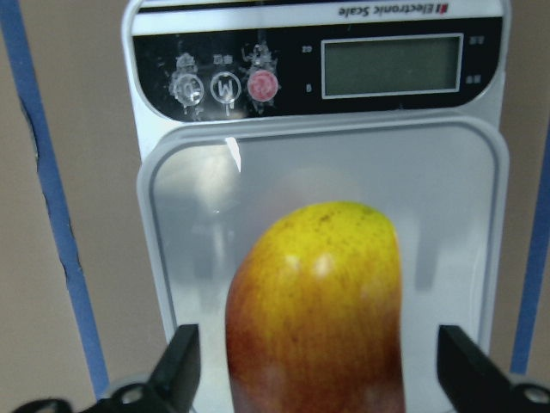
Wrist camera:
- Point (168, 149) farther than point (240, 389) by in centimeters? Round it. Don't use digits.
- four centimetres
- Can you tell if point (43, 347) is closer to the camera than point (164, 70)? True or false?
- false
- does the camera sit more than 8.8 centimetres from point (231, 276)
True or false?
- true
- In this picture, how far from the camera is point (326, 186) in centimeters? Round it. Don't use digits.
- twenty centimetres
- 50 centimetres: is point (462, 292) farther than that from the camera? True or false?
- false
